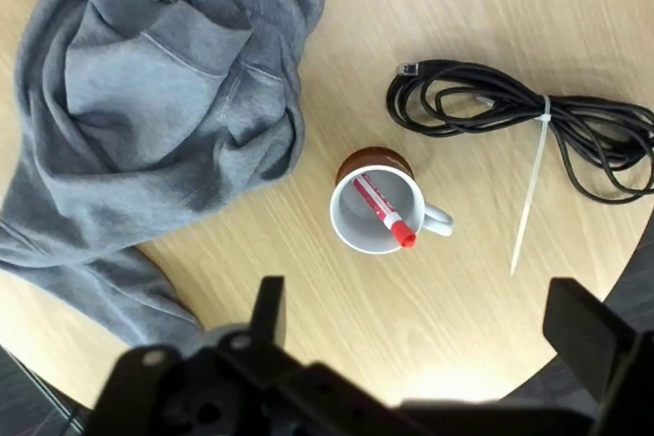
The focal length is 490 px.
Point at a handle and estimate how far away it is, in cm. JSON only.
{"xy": [438, 221], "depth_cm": 48.5}
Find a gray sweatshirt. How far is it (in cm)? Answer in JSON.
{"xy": [134, 139], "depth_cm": 49.1}
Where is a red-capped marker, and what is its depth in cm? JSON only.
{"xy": [380, 206], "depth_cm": 49.5}
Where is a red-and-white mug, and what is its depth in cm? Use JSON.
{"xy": [352, 214], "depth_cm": 55.4}
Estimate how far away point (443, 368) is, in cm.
65.6
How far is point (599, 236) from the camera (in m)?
0.571
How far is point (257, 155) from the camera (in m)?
0.486
